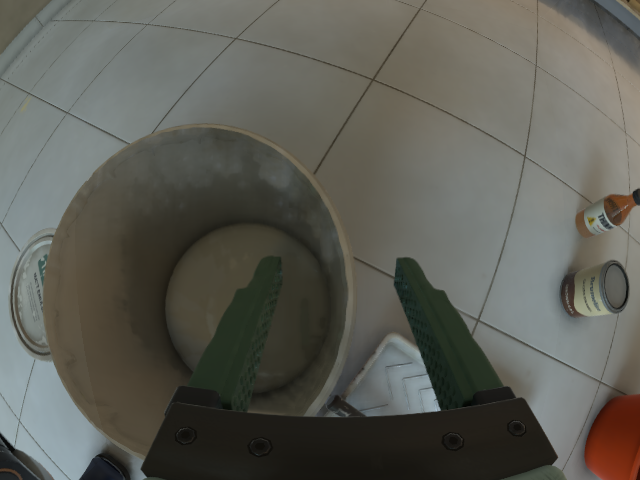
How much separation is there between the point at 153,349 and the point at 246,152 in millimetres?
195

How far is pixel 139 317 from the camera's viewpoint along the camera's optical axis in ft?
0.788

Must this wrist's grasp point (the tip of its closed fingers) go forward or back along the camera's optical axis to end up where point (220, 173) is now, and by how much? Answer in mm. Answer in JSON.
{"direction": "forward", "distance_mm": 46}

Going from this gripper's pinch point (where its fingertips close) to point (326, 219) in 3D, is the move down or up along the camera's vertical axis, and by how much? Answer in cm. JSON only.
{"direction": "up", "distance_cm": 2.7}

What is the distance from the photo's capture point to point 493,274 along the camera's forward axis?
0.530 metres

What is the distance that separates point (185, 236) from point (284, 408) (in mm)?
192

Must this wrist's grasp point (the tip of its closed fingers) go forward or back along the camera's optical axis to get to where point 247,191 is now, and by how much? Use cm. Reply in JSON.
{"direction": "forward", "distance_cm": 7.1}

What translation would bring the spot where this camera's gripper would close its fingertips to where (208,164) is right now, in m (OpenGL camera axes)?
(-0.086, 0.068, -0.033)

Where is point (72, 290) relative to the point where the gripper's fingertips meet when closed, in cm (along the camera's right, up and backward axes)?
(-17.7, -1.7, 0.6)

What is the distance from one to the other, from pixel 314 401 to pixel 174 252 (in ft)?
0.745

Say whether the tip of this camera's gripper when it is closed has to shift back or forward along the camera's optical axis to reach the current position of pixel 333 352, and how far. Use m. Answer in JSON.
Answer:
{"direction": "back", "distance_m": 0.018}

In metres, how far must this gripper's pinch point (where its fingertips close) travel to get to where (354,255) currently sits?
0.382

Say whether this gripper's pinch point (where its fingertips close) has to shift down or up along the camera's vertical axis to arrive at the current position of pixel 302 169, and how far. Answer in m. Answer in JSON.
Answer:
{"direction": "up", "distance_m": 0.052}

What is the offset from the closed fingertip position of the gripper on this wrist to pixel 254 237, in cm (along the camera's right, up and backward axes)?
(-7.6, 1.9, -14.2)

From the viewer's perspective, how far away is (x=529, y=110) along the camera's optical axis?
63.6 cm

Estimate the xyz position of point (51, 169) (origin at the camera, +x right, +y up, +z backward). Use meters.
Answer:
(-0.742, 0.195, -0.620)

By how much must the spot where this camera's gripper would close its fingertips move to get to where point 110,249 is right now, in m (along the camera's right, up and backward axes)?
(-0.169, 0.010, -0.033)

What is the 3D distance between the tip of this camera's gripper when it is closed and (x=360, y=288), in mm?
373

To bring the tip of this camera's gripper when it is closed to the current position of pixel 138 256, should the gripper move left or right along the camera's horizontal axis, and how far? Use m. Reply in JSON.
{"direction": "left", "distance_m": 0.167}

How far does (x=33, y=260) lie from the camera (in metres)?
0.331
